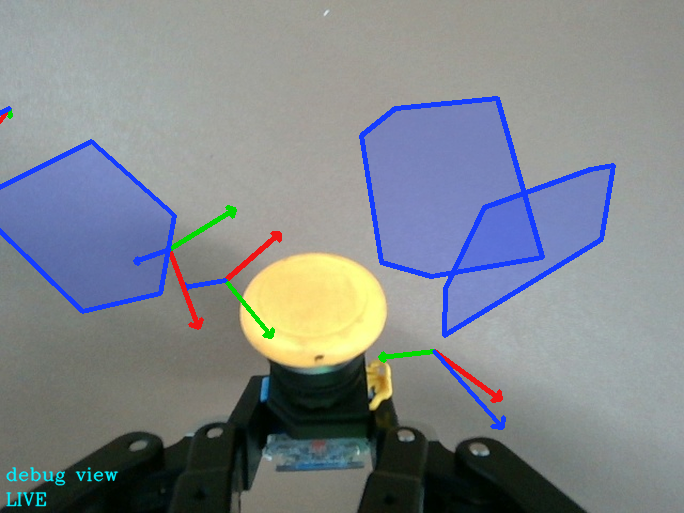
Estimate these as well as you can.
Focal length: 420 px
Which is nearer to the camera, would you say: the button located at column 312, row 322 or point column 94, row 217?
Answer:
the button located at column 312, row 322
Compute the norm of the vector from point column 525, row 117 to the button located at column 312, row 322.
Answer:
21.2 cm
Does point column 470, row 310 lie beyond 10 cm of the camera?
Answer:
yes
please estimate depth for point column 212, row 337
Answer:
22.5 cm
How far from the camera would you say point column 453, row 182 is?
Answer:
24.2 cm
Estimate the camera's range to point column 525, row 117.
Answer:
24.6 cm
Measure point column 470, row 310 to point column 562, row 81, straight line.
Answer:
14.9 cm
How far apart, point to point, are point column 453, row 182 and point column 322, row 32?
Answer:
11.2 cm
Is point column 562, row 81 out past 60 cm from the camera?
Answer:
no
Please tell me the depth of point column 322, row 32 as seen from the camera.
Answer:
23.0 cm
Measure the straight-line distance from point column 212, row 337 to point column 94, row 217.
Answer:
8.8 cm
